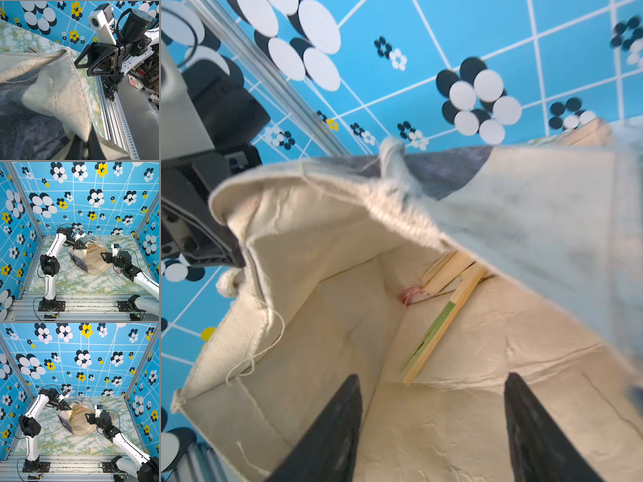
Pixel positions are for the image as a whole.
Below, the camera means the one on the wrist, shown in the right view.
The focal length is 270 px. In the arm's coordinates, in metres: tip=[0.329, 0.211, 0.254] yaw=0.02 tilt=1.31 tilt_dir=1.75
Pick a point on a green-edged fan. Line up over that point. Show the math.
Green-edged fan: pixel (434, 333)
Spot straight below the gripper: (563, 480)
Offset right in the image ≈ -0.112 m
Offset up in the image ≈ 0.148 m
Image right, in the arm's axes = (cos(yaw), sin(yaw)) = (cos(0.02), sin(0.02)) = (1.000, 0.020)
Image up, in the arm's axes = (-sin(yaw), cos(yaw)) = (-0.020, 1.000)
Move = offset right × image right + offset up × image up = -0.112 × (1.000, 0.020) + 0.148 × (-0.020, 1.000) = (-0.115, 0.146) m
New position = tip + move = (0.329, 0.211) + (-0.115, 0.146) = (0.214, 0.357) m
Length of the move = √((-0.115)² + 0.146²) = 0.186 m
Lined up already (within 0.02 m)? 0.186 ≥ 0.02, so no
